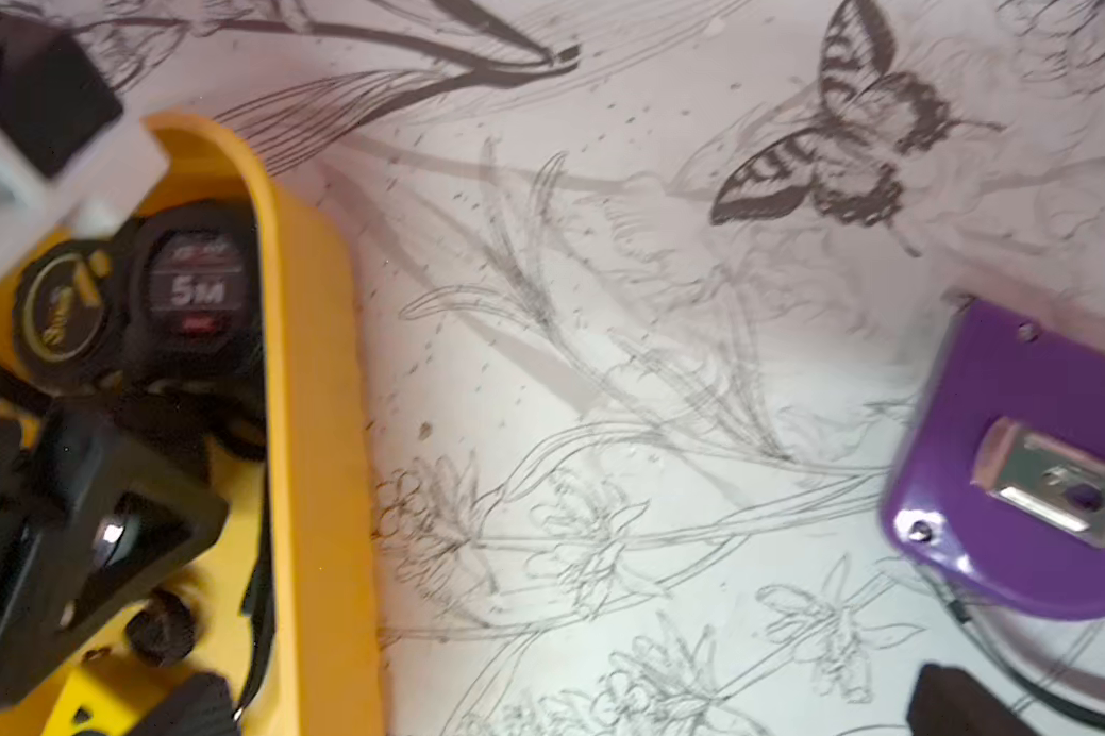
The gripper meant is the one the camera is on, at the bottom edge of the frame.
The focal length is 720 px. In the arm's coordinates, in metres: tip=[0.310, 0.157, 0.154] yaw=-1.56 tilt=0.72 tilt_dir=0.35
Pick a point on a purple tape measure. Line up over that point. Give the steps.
Purple tape measure: at (1048, 484)
Where the gripper would land: (701, 571)
Error right in the picture ~ 0.092 m
Error up in the picture ~ 0.027 m
Picture right, in the arm's axes = (cos(yaw), sin(yaw)) = (cos(-1.56), sin(-1.56)) = (0.011, -1.000)
Picture up, in the arm's axes = (-sin(yaw), cos(yaw)) = (1.000, 0.011)
Move = error right * picture right + error up * picture up = 0.092 * (0.011, -1.000) + 0.027 * (1.000, 0.011) = (0.028, -0.092) m
Goal = tip + move = (0.310, 0.157) + (0.028, -0.092) = (0.338, 0.065) m
Distance to move = sqrt(0.028**2 + (-0.092)**2) = 0.096 m
Lined up to begin with (within 0.02 m)? 0.096 >= 0.02, so no
